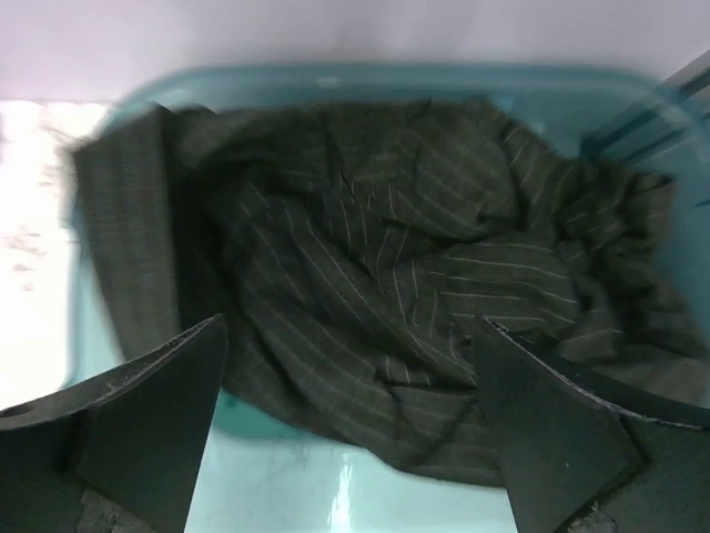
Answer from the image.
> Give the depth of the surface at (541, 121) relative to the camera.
Close to 29.1 centimetres.
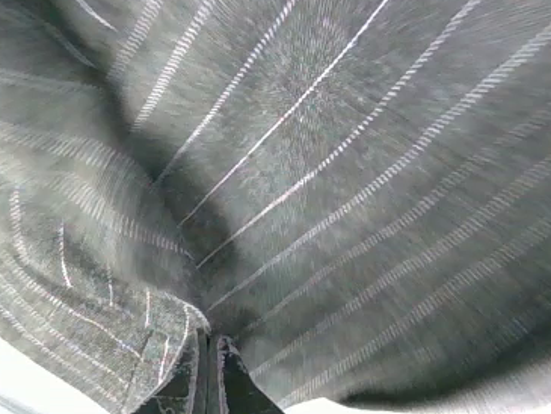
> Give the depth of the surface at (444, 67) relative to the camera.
Close to 11.9 centimetres.
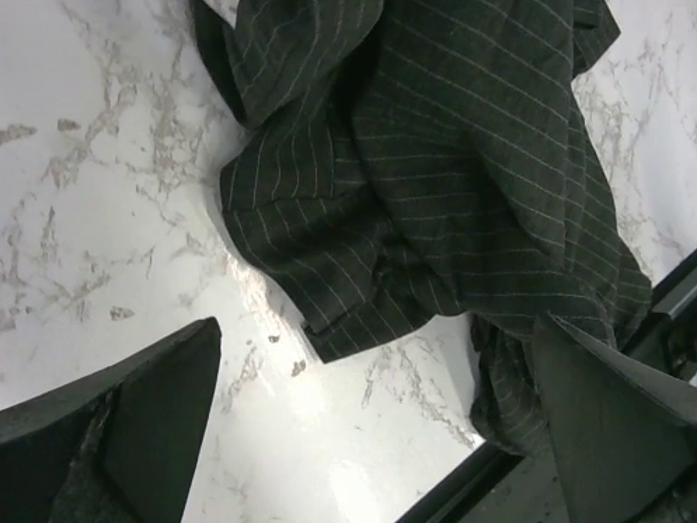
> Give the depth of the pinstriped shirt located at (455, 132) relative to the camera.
Close to 25.9 centimetres.
